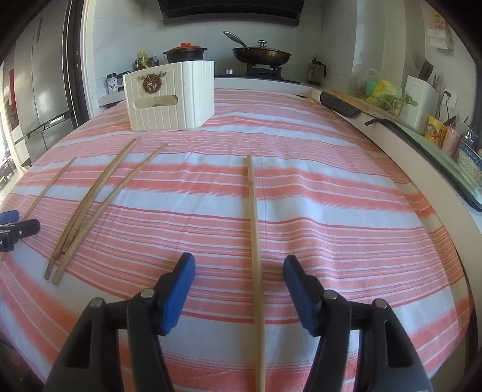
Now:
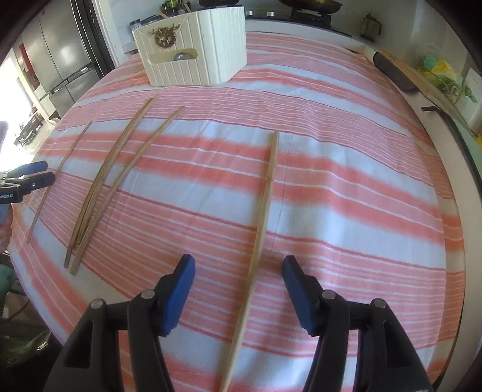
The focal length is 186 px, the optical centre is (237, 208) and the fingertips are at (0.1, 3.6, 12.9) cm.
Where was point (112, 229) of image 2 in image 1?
[104, 236]
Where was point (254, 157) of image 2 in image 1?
[234, 173]
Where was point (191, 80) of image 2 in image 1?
[170, 125]
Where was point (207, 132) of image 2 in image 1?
[191, 160]
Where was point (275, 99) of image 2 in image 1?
[243, 136]
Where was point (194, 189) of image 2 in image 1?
[186, 197]
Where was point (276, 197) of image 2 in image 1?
[259, 196]
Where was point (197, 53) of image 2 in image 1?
[177, 99]
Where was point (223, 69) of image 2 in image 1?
[197, 115]
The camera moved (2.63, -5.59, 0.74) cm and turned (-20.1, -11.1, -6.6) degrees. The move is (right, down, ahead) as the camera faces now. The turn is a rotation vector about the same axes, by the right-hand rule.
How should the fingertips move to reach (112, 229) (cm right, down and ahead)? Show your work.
Same point in image 1: (104, 236)
Lens distortion: noticeable, but triangulation still works here
Without the rotation = (104, 236) rotated by (20.1, 11.1, 6.6) degrees = (152, 158)
Shift in y = 158 - 229 = -71 px
Pixels from centre = 158 - 208 = -50 px
Depth = (focal length * move down - pixels from centre * move ahead) / shift = (186 * (-5.59) - (-50) * 0.74) / (-71) = (-1039.74 - (-37)) / (-71) = -1002.74 / (-71) = 14.1 cm
Right of the camera: about -11.5 cm
Down from the camera: about 1.9 cm
From the fingertips = (right, down, depth) - fingertips = (-11.5, 1.9, 14.1) - (0.1, 3.6, 12.9) = (-11.6, -1.7, 1.2) cm
Between the fingers? no
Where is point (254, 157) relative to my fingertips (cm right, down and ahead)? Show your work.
Same point in image 1: (234, 173)
Lens distortion: small
Without the rotation = (234, 173) rotated by (20.1, 11.1, 6.6) degrees = (282, 98)
Shift in y = 98 - 157 = -59 px
Pixels from centre = 98 - 208 = -110 px
Depth = (focal length * move down - pixels from centre * move ahead) / shift = (186 * (-5.59) - (-110) * 0.74) / (-59) = (-1039.74 - (-81.4)) / (-59) = -958.34 / (-59) = 16.2 cm
Right of the camera: about 1.5 cm
Down from the camera: about -4.7 cm
From the fingertips = (right, down, depth) - fingertips = (1.5, -4.7, 16.2) - (0.1, 3.6, 12.9) = (1.4, -8.3, 3.3) cm
Between the fingers? no
